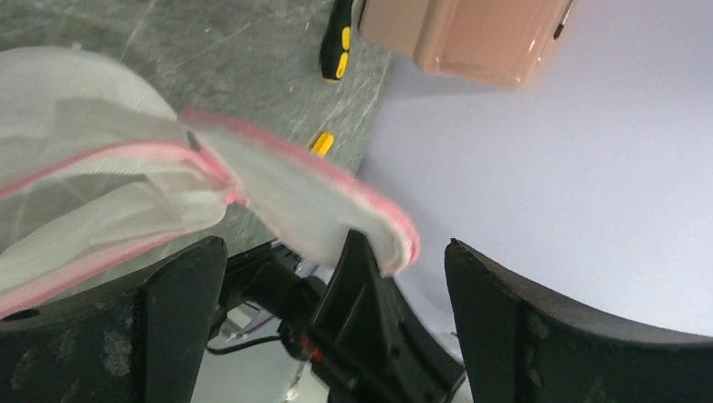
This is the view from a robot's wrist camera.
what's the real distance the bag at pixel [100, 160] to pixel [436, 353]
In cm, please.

24.8

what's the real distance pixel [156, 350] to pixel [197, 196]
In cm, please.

18.4

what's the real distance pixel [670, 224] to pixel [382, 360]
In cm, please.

53.1

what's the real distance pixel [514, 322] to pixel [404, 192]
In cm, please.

64.9

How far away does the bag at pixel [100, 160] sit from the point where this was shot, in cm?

24.0

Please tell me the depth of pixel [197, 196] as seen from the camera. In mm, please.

266

